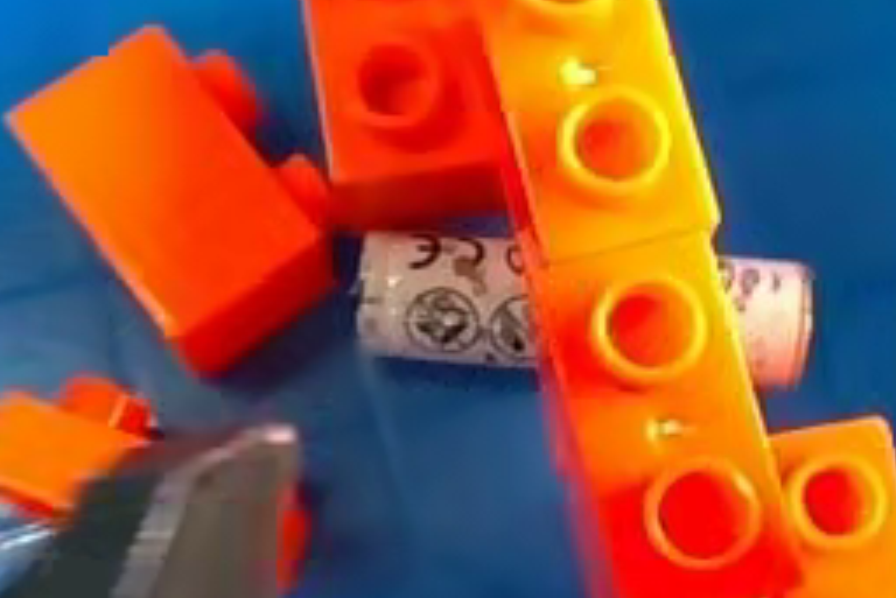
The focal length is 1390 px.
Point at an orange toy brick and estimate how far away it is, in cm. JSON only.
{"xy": [211, 236], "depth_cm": 13.6}
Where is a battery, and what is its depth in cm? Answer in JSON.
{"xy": [435, 292], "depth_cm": 13.9}
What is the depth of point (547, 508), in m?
0.145
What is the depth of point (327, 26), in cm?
13.3
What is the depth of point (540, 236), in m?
0.113
